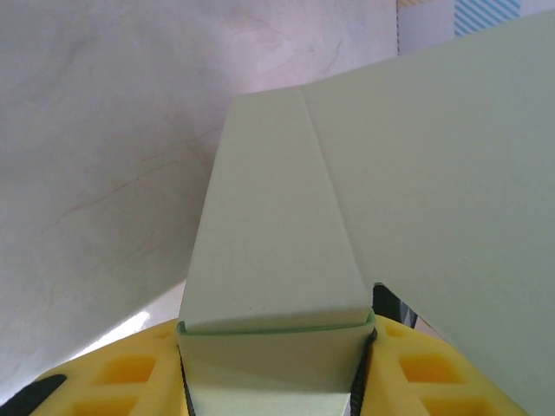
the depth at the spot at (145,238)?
17.0 cm.
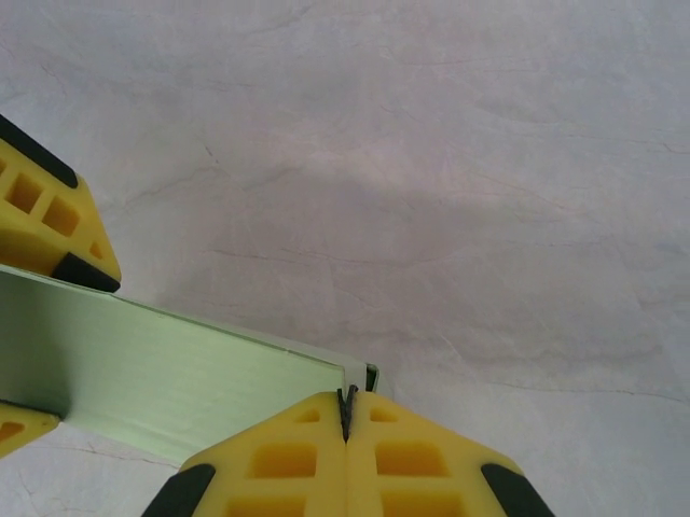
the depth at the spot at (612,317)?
20.7 cm.
